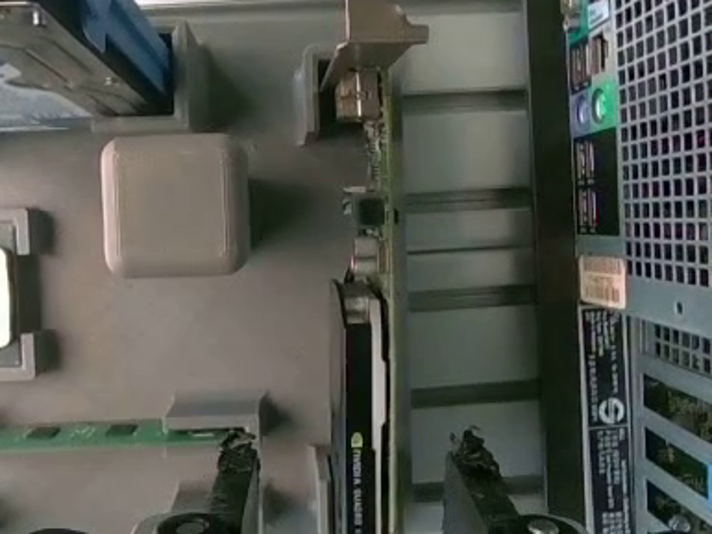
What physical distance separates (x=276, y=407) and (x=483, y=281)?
0.320ft

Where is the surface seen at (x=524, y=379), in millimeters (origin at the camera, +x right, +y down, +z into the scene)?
(68, 46, 301)

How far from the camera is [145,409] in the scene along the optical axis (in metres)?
0.285

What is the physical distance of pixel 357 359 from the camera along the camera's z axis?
0.215m

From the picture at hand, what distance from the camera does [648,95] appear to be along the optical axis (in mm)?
222

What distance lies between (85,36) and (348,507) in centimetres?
15.0

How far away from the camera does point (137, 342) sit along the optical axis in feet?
0.930

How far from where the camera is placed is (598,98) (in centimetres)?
25.7

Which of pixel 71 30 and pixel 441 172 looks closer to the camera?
pixel 71 30

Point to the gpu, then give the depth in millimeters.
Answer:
(361, 409), 216 millimeters

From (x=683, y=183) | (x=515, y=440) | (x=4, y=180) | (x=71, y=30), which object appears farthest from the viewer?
(x=515, y=440)

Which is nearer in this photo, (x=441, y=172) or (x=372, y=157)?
(x=372, y=157)

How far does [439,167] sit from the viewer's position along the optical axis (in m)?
0.295

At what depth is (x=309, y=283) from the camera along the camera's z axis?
289 millimetres

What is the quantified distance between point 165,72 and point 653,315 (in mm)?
175

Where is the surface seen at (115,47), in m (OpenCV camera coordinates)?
(-0.061, -0.056, 0.181)

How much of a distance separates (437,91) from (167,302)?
0.448 ft

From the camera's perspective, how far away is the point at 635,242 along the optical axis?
238 millimetres
